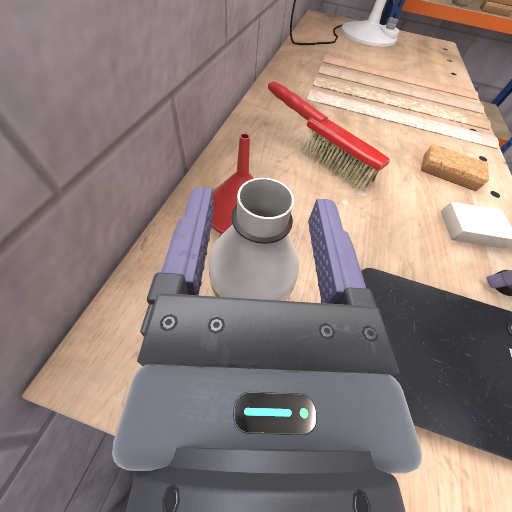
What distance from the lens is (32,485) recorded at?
29.0cm

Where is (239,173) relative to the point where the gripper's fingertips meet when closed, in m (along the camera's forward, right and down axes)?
(0.185, -0.026, -0.082)

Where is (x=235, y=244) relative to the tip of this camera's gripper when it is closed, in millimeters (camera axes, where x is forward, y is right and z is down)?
(18, -17, 20)

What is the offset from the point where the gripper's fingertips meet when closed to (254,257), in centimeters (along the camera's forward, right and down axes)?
(1.5, -0.5, 2.8)

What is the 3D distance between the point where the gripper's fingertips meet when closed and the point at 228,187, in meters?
0.216

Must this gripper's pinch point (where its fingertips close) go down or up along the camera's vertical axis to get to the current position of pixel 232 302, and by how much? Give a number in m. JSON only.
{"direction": "down", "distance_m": 0.041}

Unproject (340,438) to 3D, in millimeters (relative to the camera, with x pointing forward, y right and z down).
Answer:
(53, 19, 40)

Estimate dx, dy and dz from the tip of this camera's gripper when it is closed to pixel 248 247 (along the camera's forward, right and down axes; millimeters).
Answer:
(13, -8, 22)

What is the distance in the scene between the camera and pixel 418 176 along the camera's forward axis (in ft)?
1.549

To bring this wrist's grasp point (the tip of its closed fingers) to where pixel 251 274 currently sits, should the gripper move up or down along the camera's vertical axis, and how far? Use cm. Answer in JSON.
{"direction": "down", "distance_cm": 3.9}

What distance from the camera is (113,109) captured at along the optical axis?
23.5cm

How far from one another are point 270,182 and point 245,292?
7.1 cm

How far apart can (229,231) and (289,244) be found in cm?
4.0

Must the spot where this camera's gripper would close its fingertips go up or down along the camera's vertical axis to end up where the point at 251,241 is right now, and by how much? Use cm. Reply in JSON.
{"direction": "down", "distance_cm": 1.9}

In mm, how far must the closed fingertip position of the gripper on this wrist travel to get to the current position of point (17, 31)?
193

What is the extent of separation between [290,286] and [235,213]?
0.220 ft

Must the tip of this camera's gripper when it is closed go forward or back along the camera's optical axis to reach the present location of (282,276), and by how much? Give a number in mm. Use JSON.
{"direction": "forward", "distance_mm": 30}

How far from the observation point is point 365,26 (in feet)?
2.799

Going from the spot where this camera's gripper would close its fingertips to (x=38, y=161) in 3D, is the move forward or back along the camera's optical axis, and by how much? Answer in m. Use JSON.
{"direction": "forward", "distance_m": 0.057}

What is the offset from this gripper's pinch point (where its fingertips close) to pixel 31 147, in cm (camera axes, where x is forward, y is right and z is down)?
(4.9, -17.1, -5.4)
